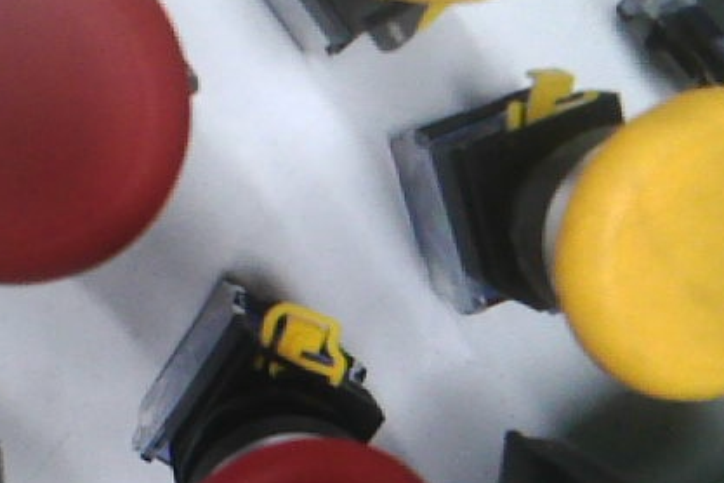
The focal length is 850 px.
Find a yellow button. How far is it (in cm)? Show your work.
Location: (679, 252)
Edges: (679, 96), (679, 398)
Size in pixels = 398 - 96 = 302 px
Physical size ≈ 3.7 cm
Depth = focal length × physical size / size in pixels = 850 × 3.7 / 302 = 10.4 cm
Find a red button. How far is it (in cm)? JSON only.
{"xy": [0, 72], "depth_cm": 8.6}
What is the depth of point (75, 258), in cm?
9.2
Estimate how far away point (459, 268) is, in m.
0.154
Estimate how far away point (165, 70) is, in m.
0.089
